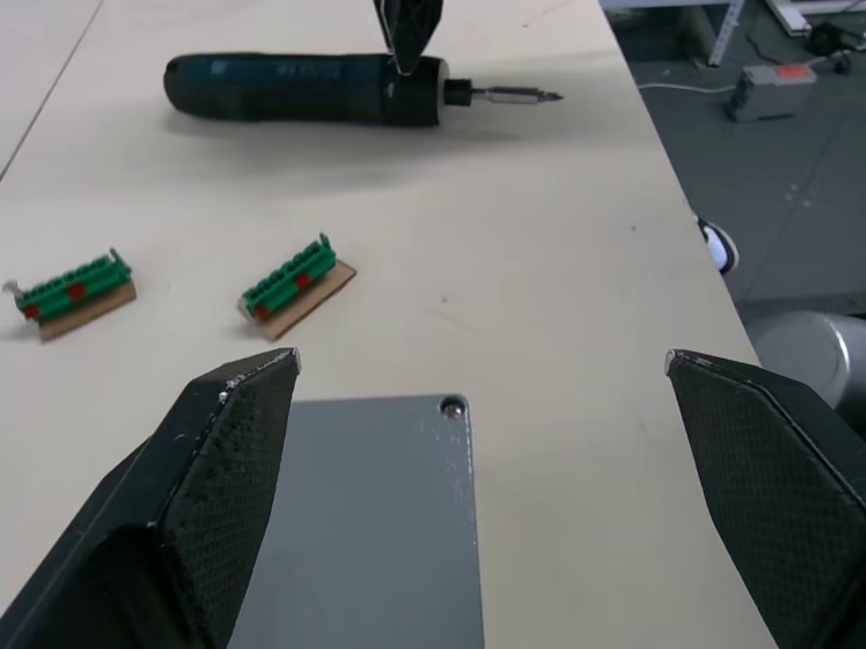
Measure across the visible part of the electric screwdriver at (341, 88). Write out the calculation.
Actual span ≈ 23.6 cm
Opposite edges: (164, 83), (559, 95)
Span in the image = √((559 − 164)² + (95 − 83)²) = 395 px
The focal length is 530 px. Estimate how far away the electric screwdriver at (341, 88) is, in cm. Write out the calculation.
Distance = focal length × actual span / span in the image = 530 × 23.6 / 395 = 31.7 cm
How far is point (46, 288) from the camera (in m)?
0.235
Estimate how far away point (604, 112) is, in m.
0.311
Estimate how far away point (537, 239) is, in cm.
25.6
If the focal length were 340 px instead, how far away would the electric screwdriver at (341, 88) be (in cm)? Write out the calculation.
Distance = focal length × actual span / span in the image = 340 × 23.6 / 395 = 20.3 cm
